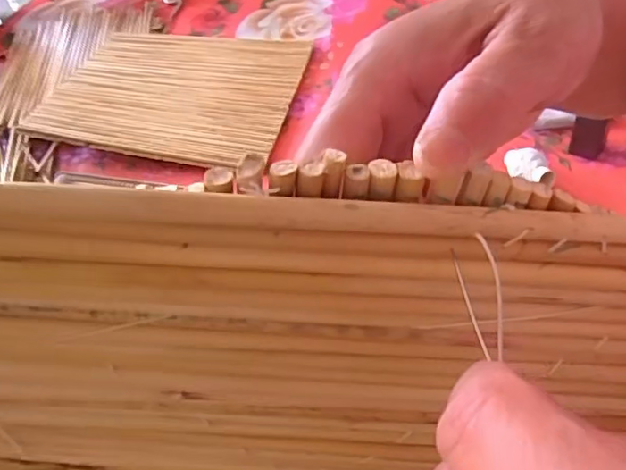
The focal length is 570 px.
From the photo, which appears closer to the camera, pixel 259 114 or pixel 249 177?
pixel 249 177

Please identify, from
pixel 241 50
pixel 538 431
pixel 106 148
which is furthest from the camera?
pixel 241 50

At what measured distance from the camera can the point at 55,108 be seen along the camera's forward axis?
114.6 cm

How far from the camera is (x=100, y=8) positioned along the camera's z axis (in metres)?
1.535

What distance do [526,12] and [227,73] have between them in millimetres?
1141

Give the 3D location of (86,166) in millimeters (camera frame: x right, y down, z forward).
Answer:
(-445, -134, 1137)

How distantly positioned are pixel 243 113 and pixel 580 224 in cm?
103.9

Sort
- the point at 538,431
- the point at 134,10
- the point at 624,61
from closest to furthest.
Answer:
the point at 538,431 → the point at 624,61 → the point at 134,10

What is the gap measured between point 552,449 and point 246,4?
155.0 cm

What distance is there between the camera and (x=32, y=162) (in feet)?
3.758

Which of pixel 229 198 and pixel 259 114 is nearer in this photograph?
pixel 229 198

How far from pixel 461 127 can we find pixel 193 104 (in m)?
1.085

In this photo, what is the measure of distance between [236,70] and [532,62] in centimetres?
116.2

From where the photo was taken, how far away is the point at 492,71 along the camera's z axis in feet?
0.475

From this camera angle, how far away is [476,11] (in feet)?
0.541

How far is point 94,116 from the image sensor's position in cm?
113.5

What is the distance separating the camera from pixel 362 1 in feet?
4.736

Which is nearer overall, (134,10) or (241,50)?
(241,50)

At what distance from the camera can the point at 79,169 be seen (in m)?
1.144

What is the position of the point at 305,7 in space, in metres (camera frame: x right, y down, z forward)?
(-0.017, -0.573, 1.439)

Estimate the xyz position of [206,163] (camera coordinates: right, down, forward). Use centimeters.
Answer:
(-19.6, -13.2, 106.5)

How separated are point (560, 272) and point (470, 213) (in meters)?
0.039

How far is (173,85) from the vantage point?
3.971ft
